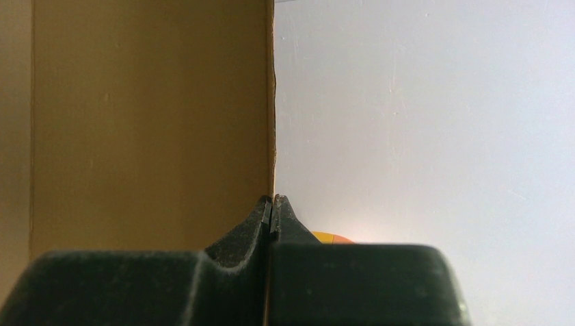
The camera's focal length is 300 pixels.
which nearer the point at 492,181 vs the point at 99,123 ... point at 99,123
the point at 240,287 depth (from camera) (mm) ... 47
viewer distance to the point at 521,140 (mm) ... 484
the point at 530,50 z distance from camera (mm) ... 457
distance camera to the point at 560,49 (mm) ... 449
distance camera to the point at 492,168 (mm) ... 502
